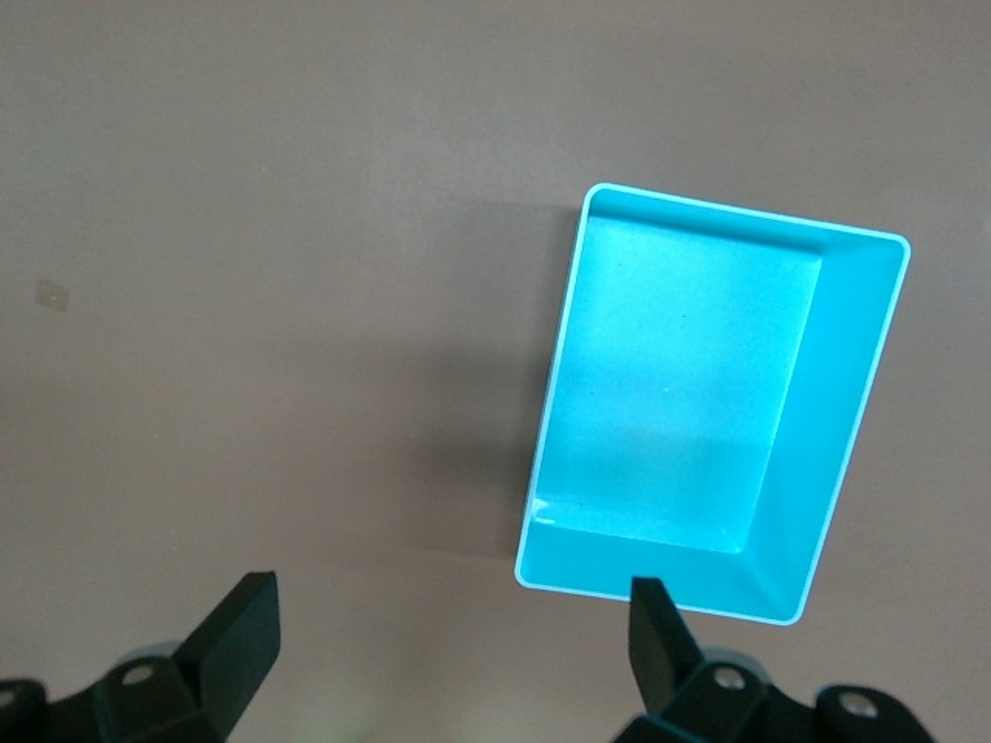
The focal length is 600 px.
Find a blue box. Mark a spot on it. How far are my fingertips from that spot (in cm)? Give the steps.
Where the fingertips would meet: pixel (459, 592), depth ~ 16.4 cm
Blue box: pixel (723, 328), depth ~ 54.6 cm
Ahead = object depth - fingertip depth = 54.6 - 16.4 = 38.2 cm
Right of the fingertips ~ 21.6 cm
Down from the fingertips ~ -10.1 cm
Straight-line distance = sqrt(ahead**2 + right**2 + down**2) = sqrt(38.2**2 + 21.6**2 + (-10.1)**2) = 45.0 cm
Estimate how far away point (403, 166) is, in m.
0.519
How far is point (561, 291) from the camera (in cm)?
53.9
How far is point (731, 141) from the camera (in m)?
0.514
